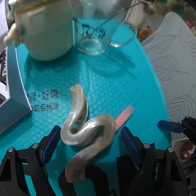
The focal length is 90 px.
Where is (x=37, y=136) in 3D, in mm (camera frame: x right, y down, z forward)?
(-91, 59, 111)

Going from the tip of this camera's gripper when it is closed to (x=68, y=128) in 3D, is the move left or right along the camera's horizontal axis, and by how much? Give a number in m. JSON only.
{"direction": "left", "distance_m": 0.020}

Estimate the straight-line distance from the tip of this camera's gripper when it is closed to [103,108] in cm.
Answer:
3.6

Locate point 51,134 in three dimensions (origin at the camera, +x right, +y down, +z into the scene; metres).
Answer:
(-0.051, 0.039, 0.086)

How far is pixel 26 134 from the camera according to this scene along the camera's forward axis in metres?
0.107

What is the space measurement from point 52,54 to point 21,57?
0.331ft

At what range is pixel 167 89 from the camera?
24.4 cm

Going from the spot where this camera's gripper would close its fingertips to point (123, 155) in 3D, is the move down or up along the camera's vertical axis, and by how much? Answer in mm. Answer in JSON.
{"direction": "down", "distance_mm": 54}

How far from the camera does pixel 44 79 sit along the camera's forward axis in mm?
142

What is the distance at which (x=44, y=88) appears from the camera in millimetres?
137

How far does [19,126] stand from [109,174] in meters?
0.171

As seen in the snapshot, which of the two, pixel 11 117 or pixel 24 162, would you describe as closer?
pixel 24 162

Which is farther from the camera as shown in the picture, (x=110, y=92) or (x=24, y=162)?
(x=110, y=92)

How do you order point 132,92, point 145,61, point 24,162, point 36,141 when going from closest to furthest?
1. point 24,162
2. point 36,141
3. point 132,92
4. point 145,61

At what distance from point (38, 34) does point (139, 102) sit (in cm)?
20.2

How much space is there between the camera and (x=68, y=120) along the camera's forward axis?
98 millimetres

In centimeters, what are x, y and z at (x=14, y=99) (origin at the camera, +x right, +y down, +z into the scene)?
(-10.0, 0.0, 7.8)

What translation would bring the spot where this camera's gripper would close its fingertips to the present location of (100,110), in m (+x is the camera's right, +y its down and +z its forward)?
(0.015, -0.021, 0.016)

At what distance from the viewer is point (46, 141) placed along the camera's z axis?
0.071m

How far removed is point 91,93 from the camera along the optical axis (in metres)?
0.151

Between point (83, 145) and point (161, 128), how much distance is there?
0.537 ft

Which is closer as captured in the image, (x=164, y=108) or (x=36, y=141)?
(x=36, y=141)

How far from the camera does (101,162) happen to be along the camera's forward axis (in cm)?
11.9

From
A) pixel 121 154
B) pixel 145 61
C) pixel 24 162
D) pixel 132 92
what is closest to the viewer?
pixel 24 162

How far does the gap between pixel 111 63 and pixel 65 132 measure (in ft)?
0.515

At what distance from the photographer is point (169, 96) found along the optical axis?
23.8 cm

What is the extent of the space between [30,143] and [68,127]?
0.084 metres
